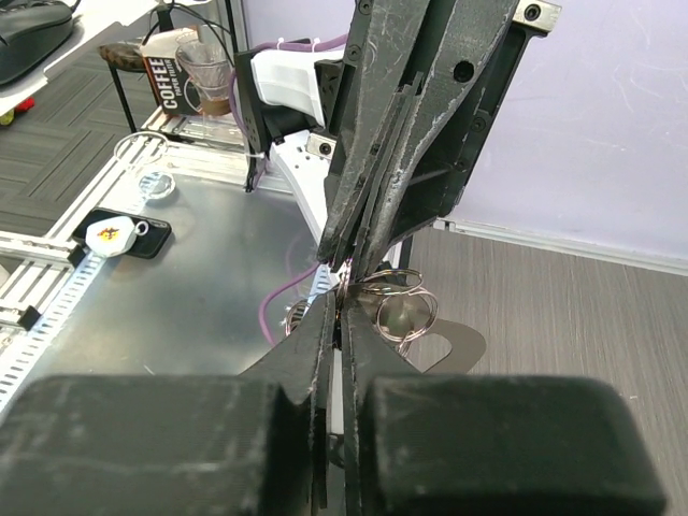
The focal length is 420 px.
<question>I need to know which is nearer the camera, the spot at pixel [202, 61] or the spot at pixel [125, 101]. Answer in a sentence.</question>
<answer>Of the spot at pixel [202, 61] and the spot at pixel [125, 101], the shallower in depth is the spot at pixel [202, 61].</answer>
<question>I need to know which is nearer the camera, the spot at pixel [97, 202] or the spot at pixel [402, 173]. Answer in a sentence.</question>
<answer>Of the spot at pixel [97, 202] and the spot at pixel [402, 173], the shallower in depth is the spot at pixel [402, 173].</answer>
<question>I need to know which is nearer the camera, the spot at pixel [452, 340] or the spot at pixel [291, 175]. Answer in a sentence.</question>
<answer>Of the spot at pixel [452, 340] and the spot at pixel [291, 175], the shallower in depth is the spot at pixel [291, 175].</answer>
